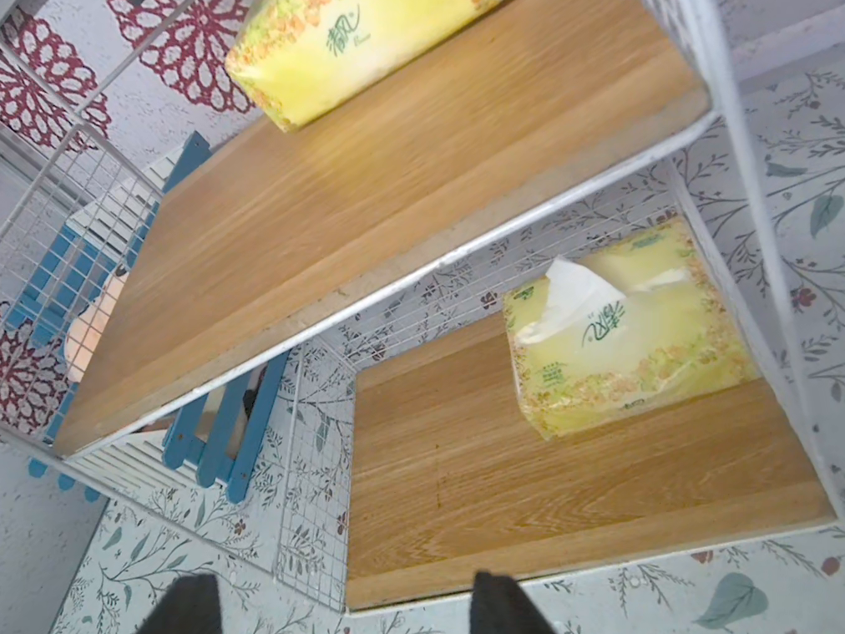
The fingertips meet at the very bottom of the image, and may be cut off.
With respect to the gripper tips, the lateral displacement of the light yellow-green tissue box near (646, 352) is 170 millimetres right.
The camera sees the light yellow-green tissue box near (646, 352) at a depth of 316 millimetres.
